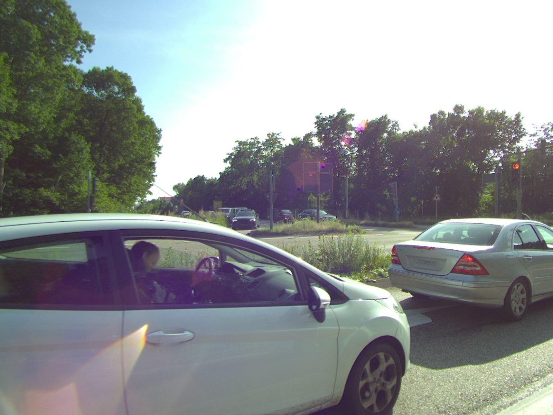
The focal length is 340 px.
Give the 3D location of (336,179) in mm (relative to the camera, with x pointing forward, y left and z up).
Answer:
(50982, -8943, 4041)

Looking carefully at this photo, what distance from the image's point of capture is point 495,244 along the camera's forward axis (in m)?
4.80

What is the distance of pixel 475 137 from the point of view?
1605 inches

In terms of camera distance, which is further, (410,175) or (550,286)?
(410,175)

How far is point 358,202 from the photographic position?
163 ft

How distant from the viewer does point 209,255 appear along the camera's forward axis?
3.37 m

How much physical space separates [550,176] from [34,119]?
6423 centimetres

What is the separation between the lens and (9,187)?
117 ft

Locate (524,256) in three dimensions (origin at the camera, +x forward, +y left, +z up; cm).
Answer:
(497, -358, -68)

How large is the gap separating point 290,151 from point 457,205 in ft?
82.7

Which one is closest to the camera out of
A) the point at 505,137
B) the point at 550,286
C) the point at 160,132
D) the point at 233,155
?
the point at 550,286

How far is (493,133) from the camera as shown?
41.5 m

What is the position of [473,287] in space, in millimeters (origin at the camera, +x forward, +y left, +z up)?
(4669, -2681, -1053)

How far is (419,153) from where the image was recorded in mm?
44327

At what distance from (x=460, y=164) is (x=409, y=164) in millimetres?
6277

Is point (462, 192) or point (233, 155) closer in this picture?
point (462, 192)

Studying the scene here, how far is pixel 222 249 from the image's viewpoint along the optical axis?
3.35m

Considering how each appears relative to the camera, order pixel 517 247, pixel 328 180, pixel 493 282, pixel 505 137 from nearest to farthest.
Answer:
pixel 493 282, pixel 517 247, pixel 328 180, pixel 505 137

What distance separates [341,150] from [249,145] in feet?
83.1

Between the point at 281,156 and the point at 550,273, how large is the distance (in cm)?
5865

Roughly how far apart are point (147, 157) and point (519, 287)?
179ft

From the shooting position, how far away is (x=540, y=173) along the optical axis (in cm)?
5148

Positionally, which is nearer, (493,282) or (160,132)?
(493,282)
